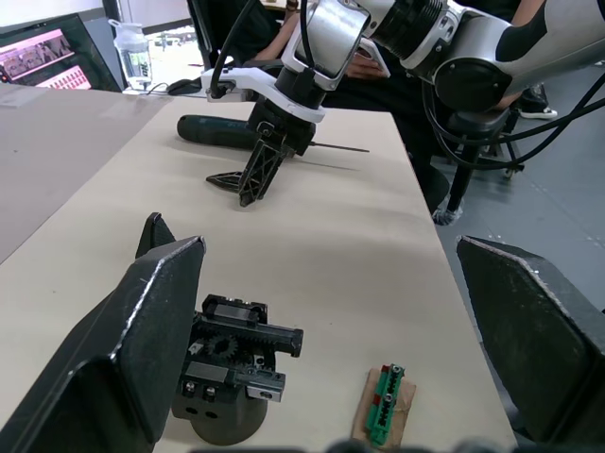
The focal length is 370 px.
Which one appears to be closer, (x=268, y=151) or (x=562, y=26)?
(x=562, y=26)

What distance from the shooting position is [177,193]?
414 millimetres

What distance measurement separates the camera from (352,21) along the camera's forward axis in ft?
1.094

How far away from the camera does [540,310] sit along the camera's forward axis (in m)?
0.068

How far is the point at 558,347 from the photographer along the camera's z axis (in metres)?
0.064

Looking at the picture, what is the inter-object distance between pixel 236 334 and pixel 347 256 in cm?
17.1

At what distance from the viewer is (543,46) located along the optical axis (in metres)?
0.297

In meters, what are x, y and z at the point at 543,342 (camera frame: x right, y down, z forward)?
(0.044, 0.022, 0.067)

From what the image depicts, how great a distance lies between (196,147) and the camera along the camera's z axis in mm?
508

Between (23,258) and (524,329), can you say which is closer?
(524,329)

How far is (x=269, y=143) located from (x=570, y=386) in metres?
0.345

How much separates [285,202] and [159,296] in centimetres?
34.3

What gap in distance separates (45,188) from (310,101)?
1.006 feet

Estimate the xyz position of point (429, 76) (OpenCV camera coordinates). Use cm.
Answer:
(12.7, -14.7, 36.7)

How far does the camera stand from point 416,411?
226 mm

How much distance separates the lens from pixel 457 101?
0.363 meters

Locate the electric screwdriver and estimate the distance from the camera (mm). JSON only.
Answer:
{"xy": [218, 130], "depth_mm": 503}

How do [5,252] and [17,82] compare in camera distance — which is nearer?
[5,252]
